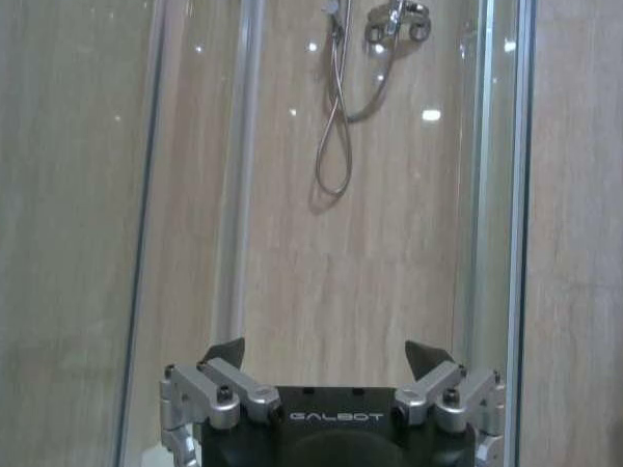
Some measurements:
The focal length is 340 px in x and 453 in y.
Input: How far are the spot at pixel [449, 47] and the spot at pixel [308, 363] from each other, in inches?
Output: approx. 33.8 in
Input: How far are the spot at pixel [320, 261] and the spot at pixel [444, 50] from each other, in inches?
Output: approx. 24.9 in
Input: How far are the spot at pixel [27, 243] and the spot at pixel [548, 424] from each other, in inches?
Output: approx. 46.6 in
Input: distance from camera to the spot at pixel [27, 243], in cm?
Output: approx. 50.1 cm
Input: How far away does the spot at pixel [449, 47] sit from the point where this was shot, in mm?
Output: approx. 1076 mm
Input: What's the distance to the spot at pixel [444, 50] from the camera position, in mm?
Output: approx. 1077 mm
